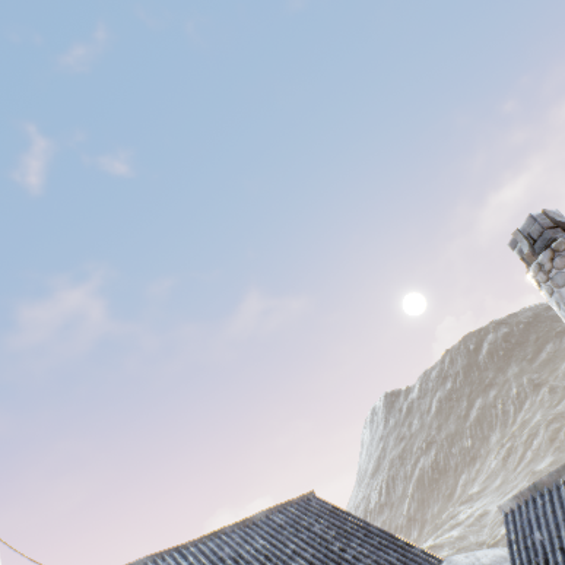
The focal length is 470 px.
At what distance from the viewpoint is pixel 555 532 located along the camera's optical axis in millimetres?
6718

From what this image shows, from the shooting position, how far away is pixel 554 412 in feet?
208

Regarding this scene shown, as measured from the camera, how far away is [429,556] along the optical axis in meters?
8.93

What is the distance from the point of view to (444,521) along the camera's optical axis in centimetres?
6298

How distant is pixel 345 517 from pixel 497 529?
4469 cm

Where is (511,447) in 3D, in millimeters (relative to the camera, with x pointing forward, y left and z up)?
(68805, -36762, -26501)

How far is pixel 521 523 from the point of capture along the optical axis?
295 inches

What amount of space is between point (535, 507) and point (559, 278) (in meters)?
5.39

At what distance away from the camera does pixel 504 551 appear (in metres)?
33.7

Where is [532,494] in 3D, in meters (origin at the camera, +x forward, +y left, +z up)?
(7.56, -4.45, -3.78)

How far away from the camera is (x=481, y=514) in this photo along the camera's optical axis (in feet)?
177

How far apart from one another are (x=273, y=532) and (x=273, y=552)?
1.00 meters

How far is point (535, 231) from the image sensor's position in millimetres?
4503

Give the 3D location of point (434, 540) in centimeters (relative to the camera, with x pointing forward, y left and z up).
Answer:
(5618, -1981, -3360)

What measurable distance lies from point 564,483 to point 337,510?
613 centimetres

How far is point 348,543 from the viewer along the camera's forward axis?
32.2 feet
